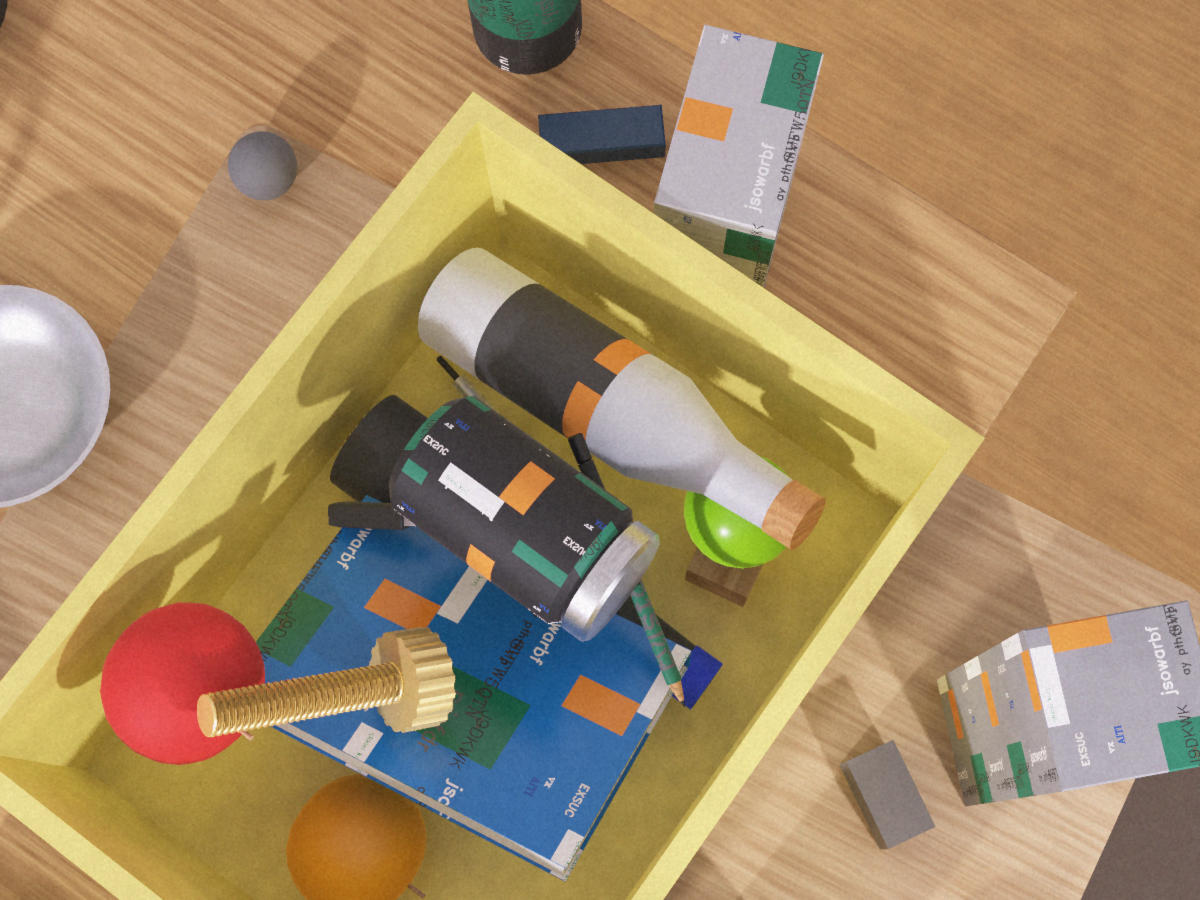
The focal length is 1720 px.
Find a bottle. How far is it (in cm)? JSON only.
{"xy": [603, 392], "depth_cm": 85.8}
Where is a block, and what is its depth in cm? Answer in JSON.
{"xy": [887, 795], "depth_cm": 90.3}
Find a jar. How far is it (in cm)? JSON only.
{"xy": [521, 516], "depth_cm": 79.1}
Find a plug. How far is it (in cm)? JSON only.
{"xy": [366, 516], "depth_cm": 88.8}
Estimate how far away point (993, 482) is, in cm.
191.0
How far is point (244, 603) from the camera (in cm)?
96.0
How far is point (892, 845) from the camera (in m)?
0.897
